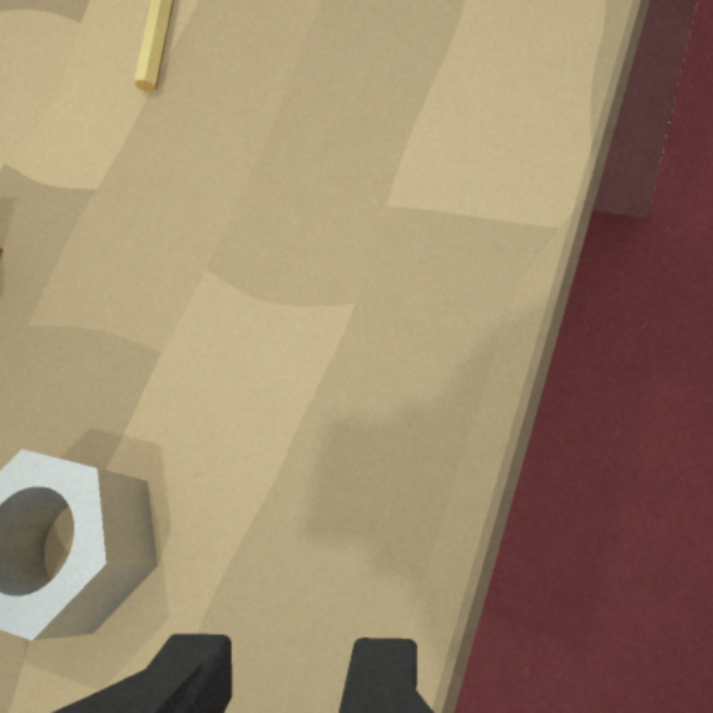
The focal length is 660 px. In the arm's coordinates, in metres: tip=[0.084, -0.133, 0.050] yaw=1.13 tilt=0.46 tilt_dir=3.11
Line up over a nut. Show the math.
Nut: pixel (18, 541)
Going straight down, the gripper lands at: (401, 634)
Gap right in the image ≈ -0.097 m
Gap up in the image ≈ 0.018 m
Image right, in the arm's axes = (cos(yaw), sin(yaw)) = (cos(1.13), sin(1.13)) = (0.427, 0.904)
Image up, in the arm's axes = (-sin(yaw), cos(yaw)) = (-0.904, 0.427)
Move = gap right * image right + gap up * image up = -0.097 * (0.427, 0.904) + 0.018 * (-0.904, 0.427) = (-0.058, -0.080) m
Goal = tip + move = (0.084, -0.133) + (-0.058, -0.080) = (0.026, -0.213) m
Distance to move = sqrt((-0.058)^2 + (-0.080)^2) = 0.099 m
Already lined up (within 0.02 m)? 0.099 >= 0.02, so no
